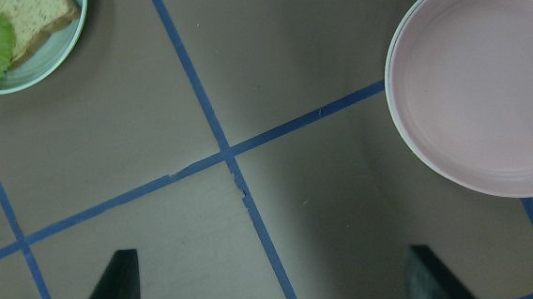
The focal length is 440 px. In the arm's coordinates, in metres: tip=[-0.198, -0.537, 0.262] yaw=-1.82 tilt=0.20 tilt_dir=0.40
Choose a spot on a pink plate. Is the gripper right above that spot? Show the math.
Pink plate: at (459, 70)
Spot straight below the gripper: (283, 170)
Gap right in the image ≈ 0.164 m
Gap up in the image ≈ 0.092 m
Image right, in the arm's axes = (cos(yaw), sin(yaw)) = (cos(-1.82), sin(-1.82)) = (-0.247, -0.969)
Image up, in the arm's axes = (-sin(yaw), cos(yaw)) = (0.969, -0.247)
Move = gap right × image right + gap up × image up = 0.164 × (-0.247, -0.969) + 0.092 × (0.969, -0.247) = (0.049, -0.182) m
Target = tip + move = (-0.198, -0.537) + (0.049, -0.182) = (-0.149, -0.719) m
Distance to move = √(0.049² + (-0.182)²) = 0.188 m
Lined up (within 0.02 m)? 0.188 ≥ 0.02, so no
